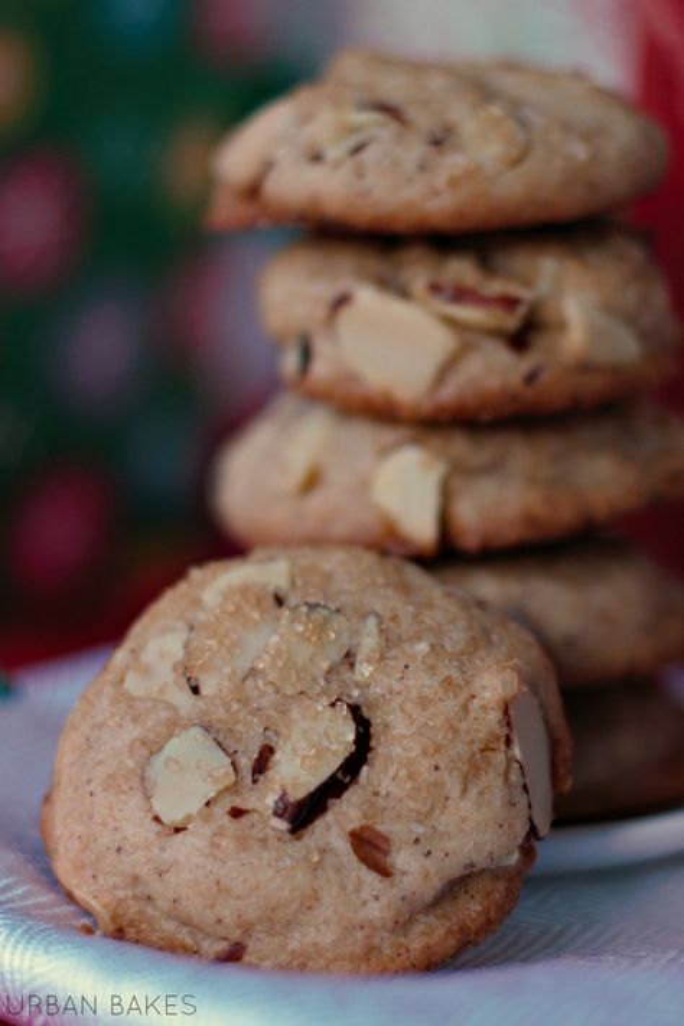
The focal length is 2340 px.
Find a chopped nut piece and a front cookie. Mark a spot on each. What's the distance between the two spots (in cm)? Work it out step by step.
Chopped nut piece: at (533, 756), depth ~ 28.4 cm
Front cookie: at (308, 769), depth ~ 27.5 cm
Difference in the image plane ~ 2.7 cm
Depth difference = 28.4 - 27.5 = 0.9 cm
Straight-line distance = sqrt(difference in the image plane**2 + depth difference**2) = sqrt(2.7**2 + 0.9**2) = 2.8 cm
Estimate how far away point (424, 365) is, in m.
0.32
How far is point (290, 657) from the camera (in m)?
0.29
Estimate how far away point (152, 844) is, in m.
0.28
